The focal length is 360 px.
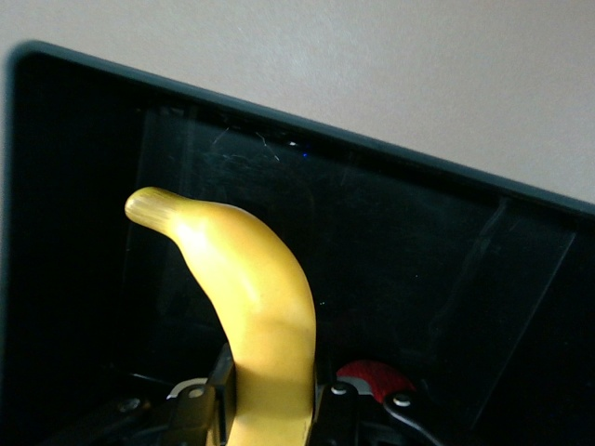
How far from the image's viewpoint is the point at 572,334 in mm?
239

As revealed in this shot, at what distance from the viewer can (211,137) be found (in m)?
0.239

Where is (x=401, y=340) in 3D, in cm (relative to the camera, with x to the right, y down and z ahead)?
(7.9, 8.9, 28.0)

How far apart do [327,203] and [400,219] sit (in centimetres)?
5.2

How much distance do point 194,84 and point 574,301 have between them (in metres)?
0.292

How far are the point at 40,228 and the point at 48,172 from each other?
0.028 m

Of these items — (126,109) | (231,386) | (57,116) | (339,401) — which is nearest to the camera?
(339,401)

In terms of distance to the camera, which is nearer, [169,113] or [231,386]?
[231,386]

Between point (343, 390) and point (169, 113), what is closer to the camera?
point (343, 390)

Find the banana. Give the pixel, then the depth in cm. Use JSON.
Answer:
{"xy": [251, 298], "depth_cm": 13.5}

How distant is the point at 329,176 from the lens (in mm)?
244

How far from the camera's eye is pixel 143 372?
29.8 centimetres

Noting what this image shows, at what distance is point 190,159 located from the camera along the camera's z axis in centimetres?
24.4

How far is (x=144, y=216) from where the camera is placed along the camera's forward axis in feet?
0.488

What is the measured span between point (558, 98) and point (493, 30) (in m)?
0.061

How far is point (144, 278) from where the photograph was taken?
0.892ft

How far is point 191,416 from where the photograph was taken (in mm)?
102

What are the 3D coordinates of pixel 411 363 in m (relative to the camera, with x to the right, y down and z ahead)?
(0.089, 0.109, 0.287)
